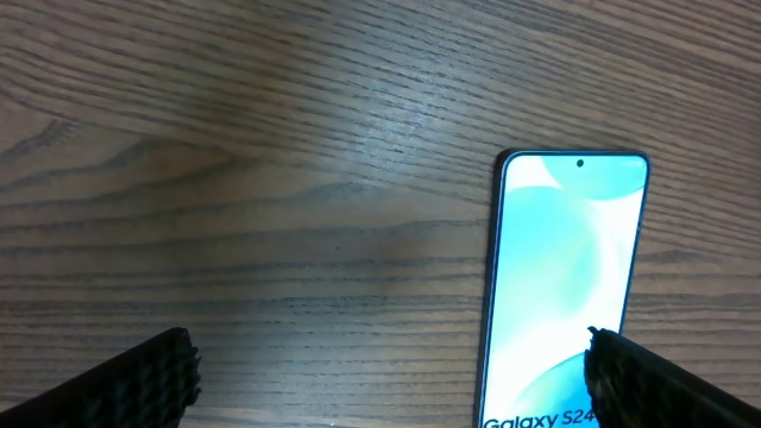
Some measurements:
Q1. How far forward must the end effector still travel before its fingertips come level with the phone at (568, 194) (cm)? Format: JSON
A1. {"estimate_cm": 9.1}

Q2. Tell me which way, left or right, the TCP should go for the phone at (568, 194). Format: JSON
A2. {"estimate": "right"}

